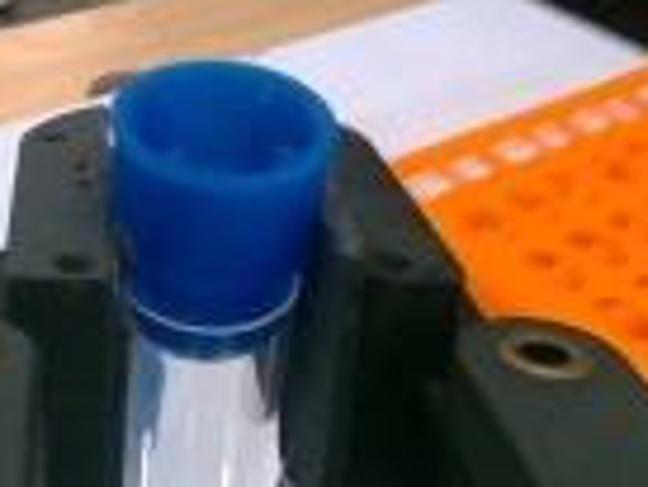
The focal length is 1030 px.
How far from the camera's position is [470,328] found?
0.083 meters

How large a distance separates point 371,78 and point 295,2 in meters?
0.124

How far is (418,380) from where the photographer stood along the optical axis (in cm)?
8.8

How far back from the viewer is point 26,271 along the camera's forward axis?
8.0cm

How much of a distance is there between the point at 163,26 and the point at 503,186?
0.826 ft

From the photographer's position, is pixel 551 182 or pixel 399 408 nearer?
pixel 399 408

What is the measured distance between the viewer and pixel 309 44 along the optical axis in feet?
1.647

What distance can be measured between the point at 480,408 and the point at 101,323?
0.029 m

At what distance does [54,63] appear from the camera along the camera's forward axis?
475 millimetres

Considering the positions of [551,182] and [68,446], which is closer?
[68,446]

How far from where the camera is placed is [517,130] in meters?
0.374

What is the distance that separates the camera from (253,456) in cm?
10.5

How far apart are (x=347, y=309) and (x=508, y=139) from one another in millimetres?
292

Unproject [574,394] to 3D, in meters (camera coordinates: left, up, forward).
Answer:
(-0.016, -0.010, 0.077)

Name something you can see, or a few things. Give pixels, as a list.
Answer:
- blue cap (219, 172)

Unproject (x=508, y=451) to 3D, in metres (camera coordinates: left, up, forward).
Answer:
(-0.011, -0.013, 0.071)

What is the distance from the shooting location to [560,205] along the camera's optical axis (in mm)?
341
